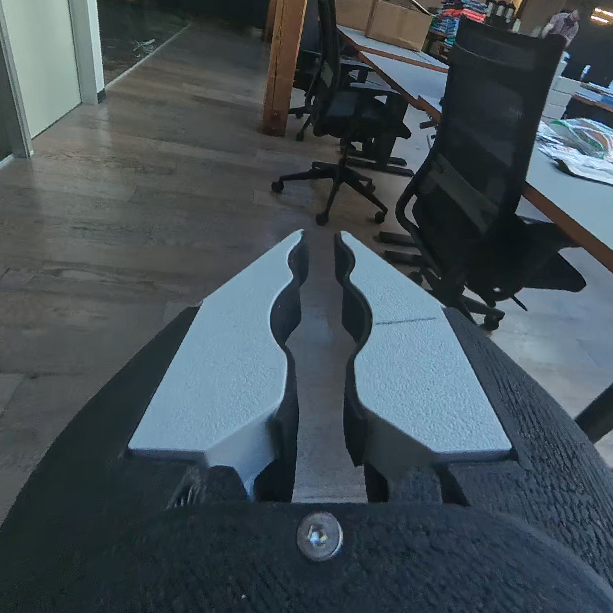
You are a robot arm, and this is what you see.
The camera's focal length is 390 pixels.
farther from lens, the point at column 325, row 466 or the point at column 63, row 286 ... the point at column 63, row 286
farther target (the point at column 138, row 332, the point at column 358, row 44) ... the point at column 358, row 44
larger camera distance the point at column 40, row 128 or the point at column 170, row 589 ... the point at column 40, row 128
